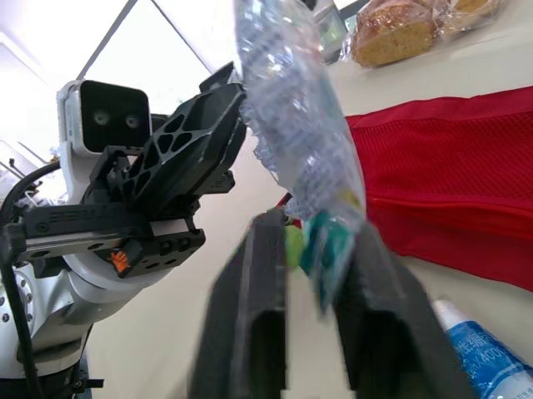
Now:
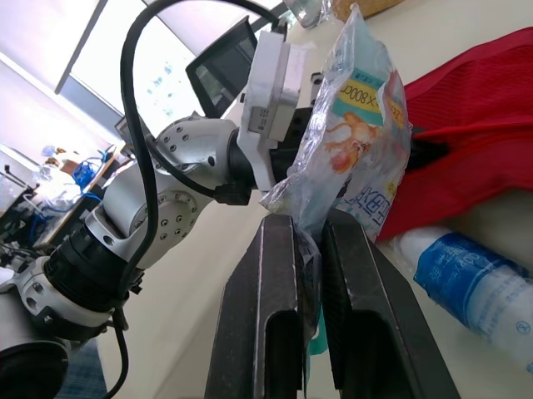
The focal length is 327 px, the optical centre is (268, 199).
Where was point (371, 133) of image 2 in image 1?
moved
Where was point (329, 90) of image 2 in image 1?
moved
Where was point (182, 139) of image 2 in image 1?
moved
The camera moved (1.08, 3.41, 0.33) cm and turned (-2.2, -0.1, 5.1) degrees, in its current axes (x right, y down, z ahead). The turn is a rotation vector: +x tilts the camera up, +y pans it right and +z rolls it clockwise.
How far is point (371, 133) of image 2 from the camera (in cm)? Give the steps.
Same point in image 1: it moved, so can't triangulate
Depth by eye ≈ 8.9 cm
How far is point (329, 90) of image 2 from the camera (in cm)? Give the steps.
Same point in image 1: it moved, so can't triangulate
Depth by eye ≈ 9.0 cm
